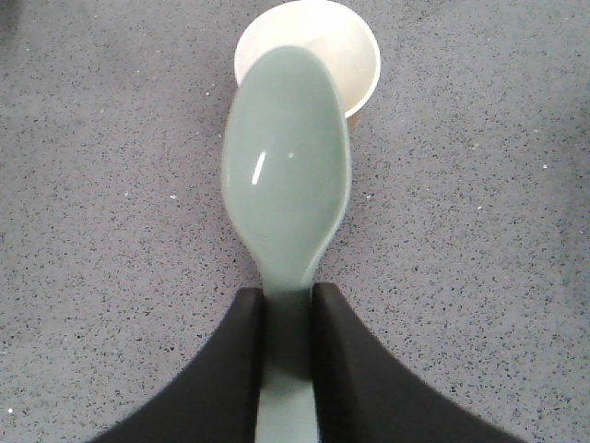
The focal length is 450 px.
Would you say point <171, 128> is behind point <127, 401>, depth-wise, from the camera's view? yes
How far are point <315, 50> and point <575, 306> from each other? 270 millimeters
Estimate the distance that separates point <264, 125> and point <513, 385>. 295 millimeters
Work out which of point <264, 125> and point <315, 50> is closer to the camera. point <264, 125>
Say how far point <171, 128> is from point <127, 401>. 224 millimeters
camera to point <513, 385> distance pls 327 millimeters
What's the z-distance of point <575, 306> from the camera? 344 millimeters
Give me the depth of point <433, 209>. 373 millimeters
